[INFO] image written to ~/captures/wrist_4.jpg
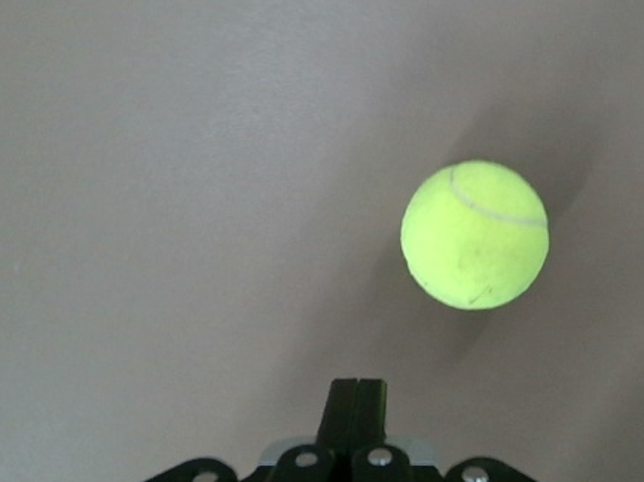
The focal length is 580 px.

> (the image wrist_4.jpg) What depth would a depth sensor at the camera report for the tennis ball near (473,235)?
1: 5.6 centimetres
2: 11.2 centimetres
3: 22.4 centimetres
3
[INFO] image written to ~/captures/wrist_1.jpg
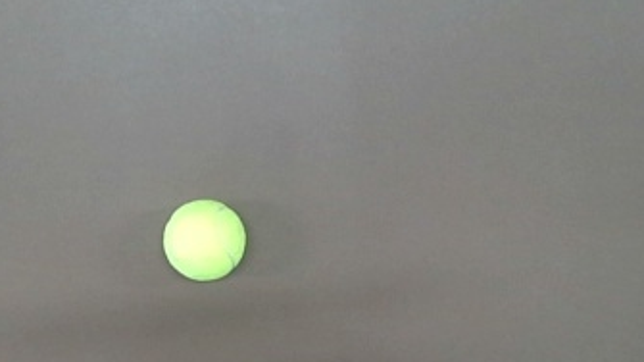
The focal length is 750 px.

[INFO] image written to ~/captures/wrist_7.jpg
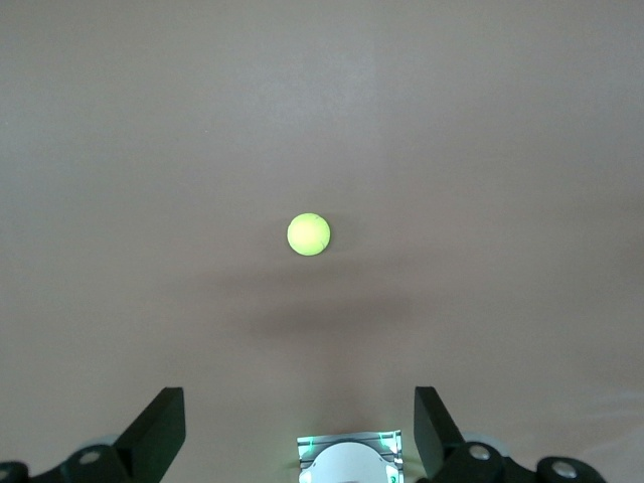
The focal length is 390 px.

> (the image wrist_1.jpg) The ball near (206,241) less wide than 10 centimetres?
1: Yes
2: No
1
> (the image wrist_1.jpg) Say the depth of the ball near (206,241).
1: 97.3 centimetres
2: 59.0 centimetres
2
